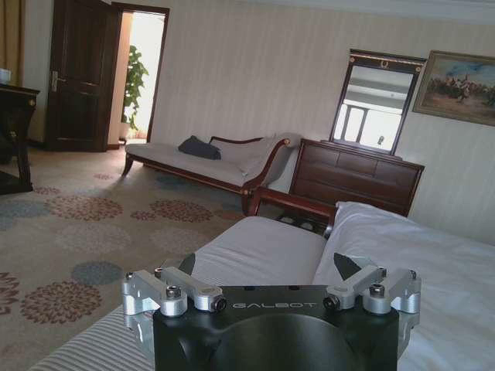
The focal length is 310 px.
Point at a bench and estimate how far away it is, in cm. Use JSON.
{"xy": [256, 250], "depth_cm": 117.6}
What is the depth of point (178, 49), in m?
3.675
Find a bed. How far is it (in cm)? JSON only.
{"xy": [433, 271], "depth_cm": 85.3}
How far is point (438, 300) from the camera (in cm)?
70.3
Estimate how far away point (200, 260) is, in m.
1.013
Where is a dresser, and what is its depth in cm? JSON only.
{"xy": [356, 174], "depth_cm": 285.1}
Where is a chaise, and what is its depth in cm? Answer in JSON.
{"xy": [209, 158], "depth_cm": 345.3}
